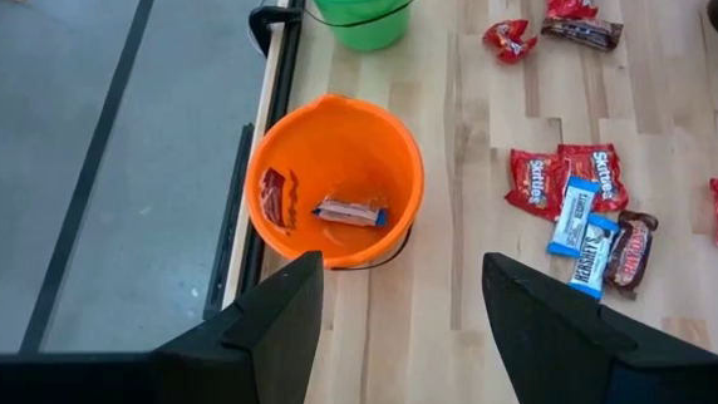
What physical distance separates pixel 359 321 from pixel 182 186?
4.181ft

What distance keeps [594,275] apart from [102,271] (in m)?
1.592

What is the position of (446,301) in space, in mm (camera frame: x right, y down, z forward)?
(100, 113, 461)

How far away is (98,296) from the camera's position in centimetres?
145.7

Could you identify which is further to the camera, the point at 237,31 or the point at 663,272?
the point at 237,31

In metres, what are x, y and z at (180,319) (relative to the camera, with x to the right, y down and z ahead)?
(-0.603, 0.397, 1.385)

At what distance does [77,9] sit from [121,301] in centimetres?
143.0

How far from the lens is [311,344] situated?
0.304 ft

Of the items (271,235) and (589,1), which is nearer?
(271,235)

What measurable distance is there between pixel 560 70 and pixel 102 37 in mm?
2015

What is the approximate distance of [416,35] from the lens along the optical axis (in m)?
0.573

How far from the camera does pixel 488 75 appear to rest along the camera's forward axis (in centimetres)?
53.8

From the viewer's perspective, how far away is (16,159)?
1696mm

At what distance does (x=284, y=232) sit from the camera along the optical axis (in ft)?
1.356

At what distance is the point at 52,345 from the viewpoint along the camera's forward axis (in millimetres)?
1429

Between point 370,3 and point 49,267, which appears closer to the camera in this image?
point 370,3

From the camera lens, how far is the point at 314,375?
45.8cm
